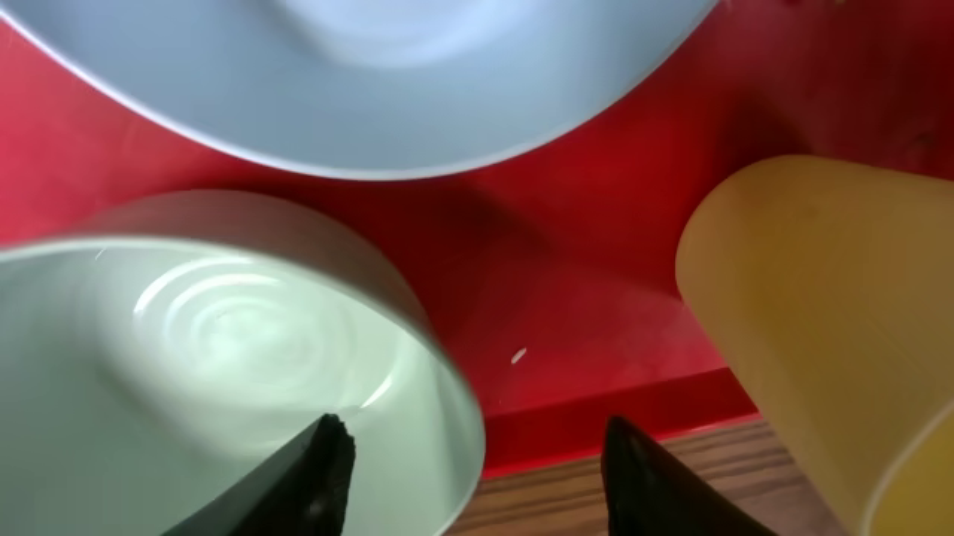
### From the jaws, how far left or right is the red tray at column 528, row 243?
1.5 centimeters to the right

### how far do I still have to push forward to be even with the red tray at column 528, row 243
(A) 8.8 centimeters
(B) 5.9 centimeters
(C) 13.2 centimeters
B

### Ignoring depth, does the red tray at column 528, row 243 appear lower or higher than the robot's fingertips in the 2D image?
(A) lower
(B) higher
B

